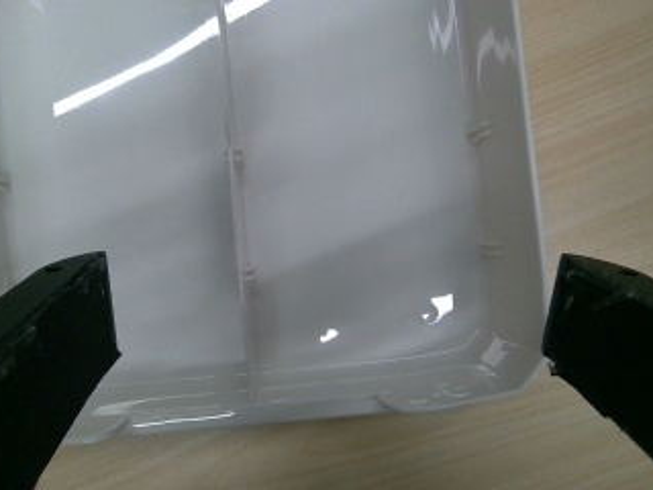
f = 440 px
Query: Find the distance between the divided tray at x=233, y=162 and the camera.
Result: 0.150 m.
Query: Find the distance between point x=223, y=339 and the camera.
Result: 0.151 m.
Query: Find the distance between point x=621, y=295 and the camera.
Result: 0.076 m.
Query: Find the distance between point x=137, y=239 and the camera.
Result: 0.148 m.
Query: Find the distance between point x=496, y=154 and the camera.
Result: 0.157 m.
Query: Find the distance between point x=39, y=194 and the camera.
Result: 0.146 m.
